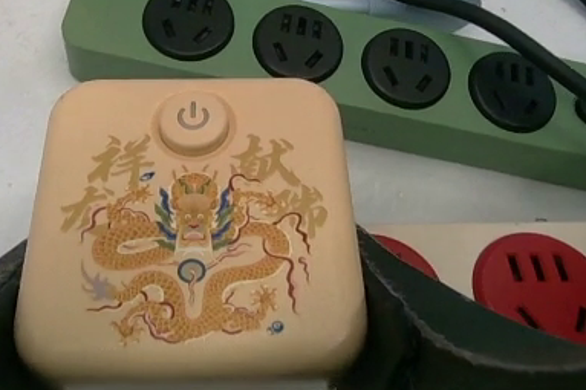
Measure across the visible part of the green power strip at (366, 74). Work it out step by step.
Actual size ≈ 5.2 cm
Endpoints: (352, 140), (379, 19)
Size in pixels = √((379 - 352)² + (140 - 19)²) = 124 px
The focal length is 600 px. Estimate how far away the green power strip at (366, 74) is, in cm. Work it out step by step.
Distance = focal length × actual size / size in pixels = 600 × 5.2 / 124 = 25.2 cm
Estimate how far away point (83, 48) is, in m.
0.228
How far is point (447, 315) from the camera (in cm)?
8.3
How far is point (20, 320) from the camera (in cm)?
9.4
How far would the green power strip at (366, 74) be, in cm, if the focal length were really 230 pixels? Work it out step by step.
Distance = focal length × actual size / size in pixels = 230 × 5.2 / 124 = 9.6 cm
